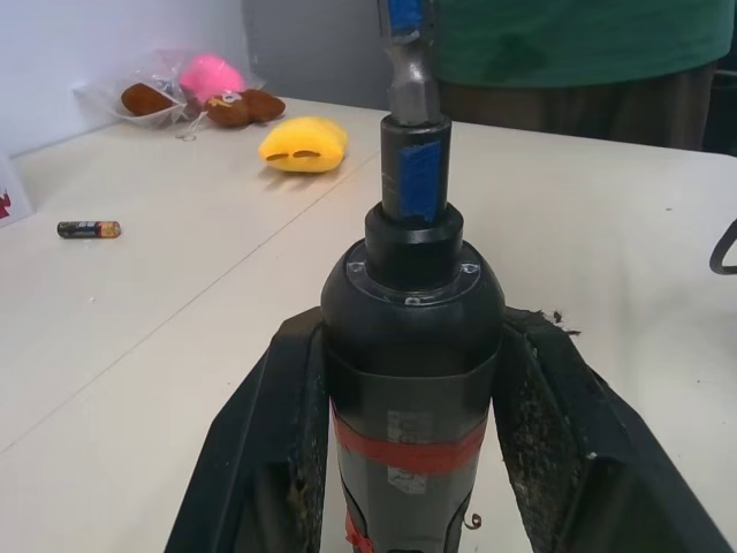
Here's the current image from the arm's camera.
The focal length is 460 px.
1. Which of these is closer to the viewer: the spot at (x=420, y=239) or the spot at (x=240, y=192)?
The spot at (x=420, y=239)
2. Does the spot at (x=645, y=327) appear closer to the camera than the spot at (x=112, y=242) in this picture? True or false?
True
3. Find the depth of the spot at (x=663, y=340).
Approximately 29.1 centimetres
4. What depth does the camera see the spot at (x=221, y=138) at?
Approximately 59.0 centimetres
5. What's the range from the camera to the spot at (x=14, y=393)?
Approximately 27.2 centimetres
